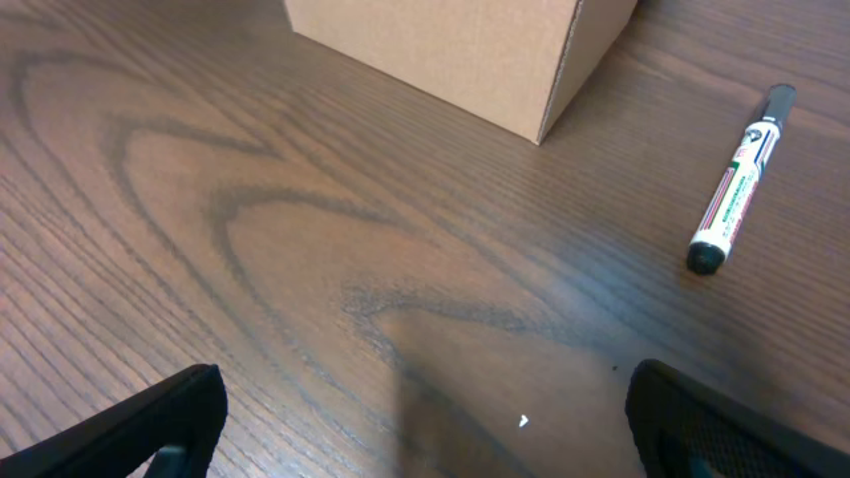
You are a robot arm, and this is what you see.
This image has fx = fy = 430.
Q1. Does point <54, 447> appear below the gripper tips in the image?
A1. yes

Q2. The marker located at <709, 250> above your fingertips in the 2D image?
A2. yes

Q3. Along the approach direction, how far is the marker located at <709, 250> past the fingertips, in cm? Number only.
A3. 10.1

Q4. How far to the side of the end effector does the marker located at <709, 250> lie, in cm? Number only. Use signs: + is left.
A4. -12.9

